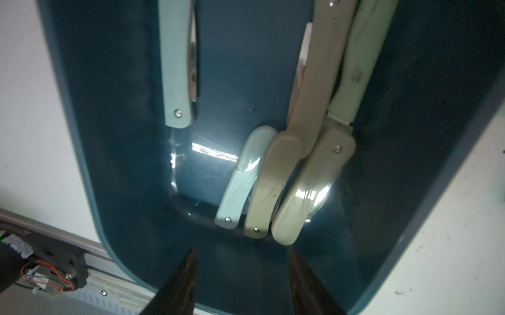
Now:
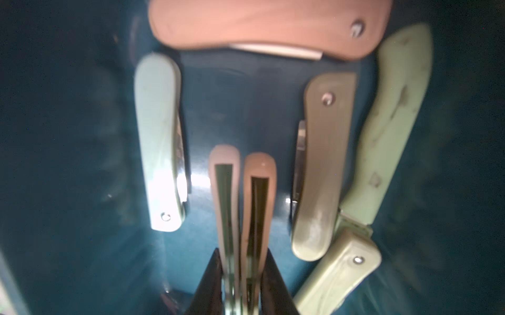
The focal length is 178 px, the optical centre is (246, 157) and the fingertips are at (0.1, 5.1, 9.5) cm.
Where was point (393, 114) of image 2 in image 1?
[374, 6]
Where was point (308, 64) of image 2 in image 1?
out of view
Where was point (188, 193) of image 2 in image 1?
[197, 96]
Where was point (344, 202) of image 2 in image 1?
[332, 102]
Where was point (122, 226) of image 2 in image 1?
[140, 119]
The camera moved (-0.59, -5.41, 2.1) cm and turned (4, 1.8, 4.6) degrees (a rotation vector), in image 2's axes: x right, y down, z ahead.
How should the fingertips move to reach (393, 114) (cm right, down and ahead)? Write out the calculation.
In image 1: (374, 6)
Lens distortion: small
With the camera's turn undone = (374, 6) rotated by (-4, -1.8, -4.6) degrees = (348, 20)
Disparity in y = 20 - 114 = -94 px
Pixels from centre = 20 - 157 = -137 px
Depth = (focal length * move down - pixels from centre * move ahead) / disparity = (178 * (-5.41) - (-137) * 2.1) / (-94) = (-962.98 - (-287.7)) / (-94) = -675.28 / (-94) = 7.2 cm
Right of the camera ~ 6.0 cm
Down from the camera ~ -1.6 cm
From the fingertips = (right, down, depth) - fingertips = (6.0, -1.6, 7.2) - (0.1, 5.1, 9.5) = (5.9, -6.7, -2.3) cm
Would the fingertips close on that exact spot? no
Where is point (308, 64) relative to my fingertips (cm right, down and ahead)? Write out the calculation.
In image 1: out of view, so can't triangulate
Estimated depth ~ 8.7 cm
Right of the camera ~ 3.1 cm
Down from the camera ~ -4.2 cm
From the fingertips = (right, down, depth) - fingertips = (3.1, -4.2, 8.7) - (0.1, 5.1, 9.5) = (3.0, -9.3, -0.8) cm
Would the fingertips close on that exact spot? no
